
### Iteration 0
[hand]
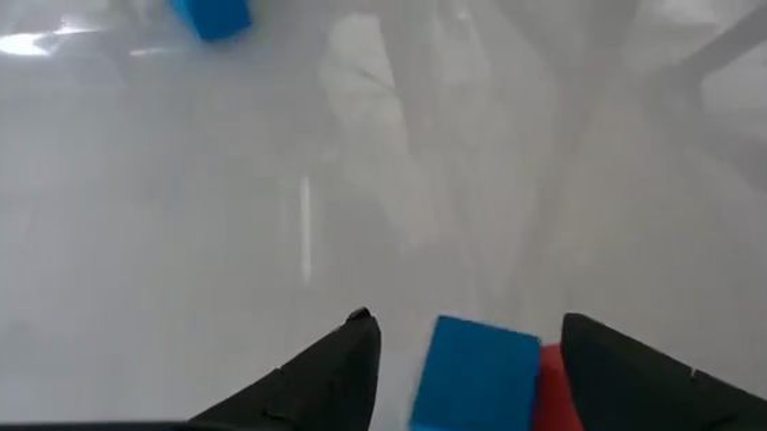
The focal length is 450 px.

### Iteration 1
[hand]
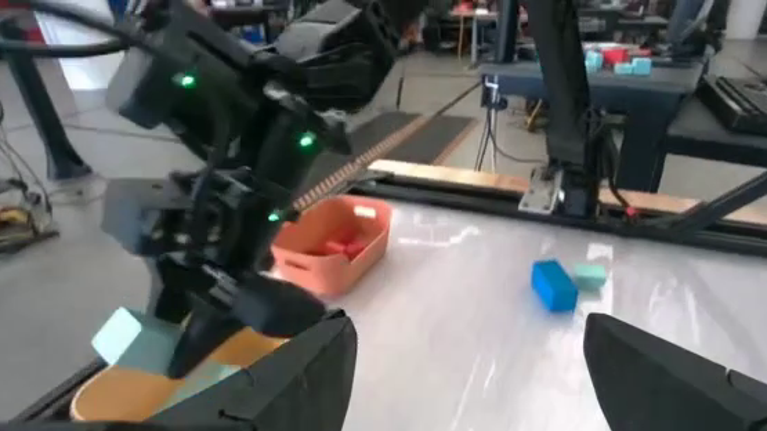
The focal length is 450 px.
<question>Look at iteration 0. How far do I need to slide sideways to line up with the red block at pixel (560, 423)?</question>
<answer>In the left-right direction, the red block at pixel (560, 423) is displaced from the claw by 24 mm right.</answer>
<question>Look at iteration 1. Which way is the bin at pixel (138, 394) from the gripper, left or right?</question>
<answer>To center on the bin at pixel (138, 394), the arm must translate left.</answer>

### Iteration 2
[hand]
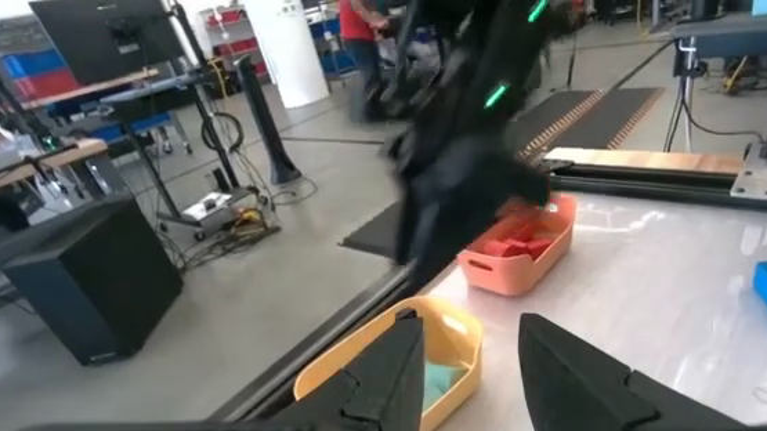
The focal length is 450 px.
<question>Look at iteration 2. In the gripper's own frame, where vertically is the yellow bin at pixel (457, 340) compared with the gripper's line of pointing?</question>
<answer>The end-effector-frame vertical offset from the gripper line to the yellow bin at pixel (457, 340) comes out to 167 mm down.</answer>
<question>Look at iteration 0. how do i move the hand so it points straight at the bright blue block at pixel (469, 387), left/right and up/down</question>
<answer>To line the gripper up with the bright blue block at pixel (469, 387), it should move 1 mm left and 15 mm down.</answer>
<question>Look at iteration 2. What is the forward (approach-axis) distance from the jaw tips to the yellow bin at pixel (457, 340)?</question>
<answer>Counting only the direction the gripper points, the yellow bin at pixel (457, 340) is ahead of the jaw tips by 274 mm.</answer>
